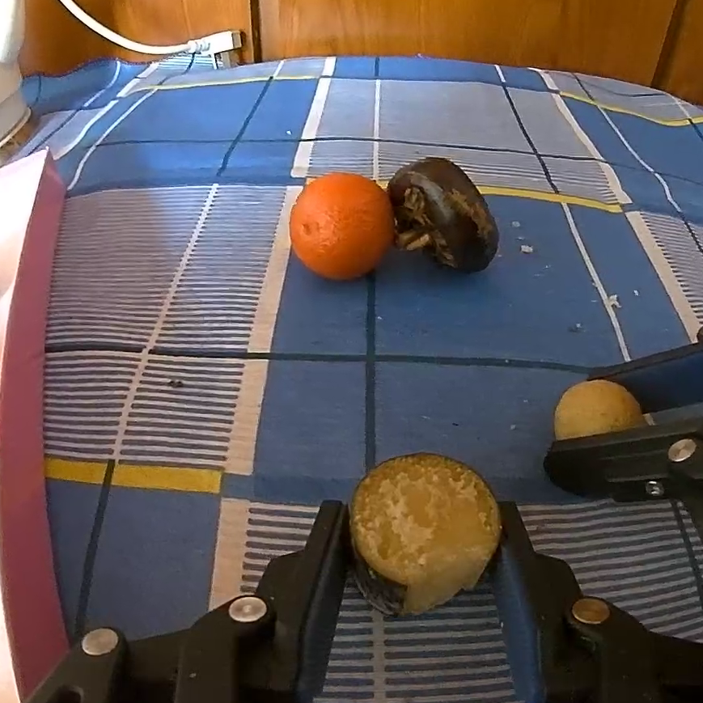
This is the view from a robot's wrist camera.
Please work out how wide the dark brown fruit at x=440, y=209 is.
0.033 m
How far into the scene is the dark brown fruit at x=440, y=209, counting from the camera?
0.164 m
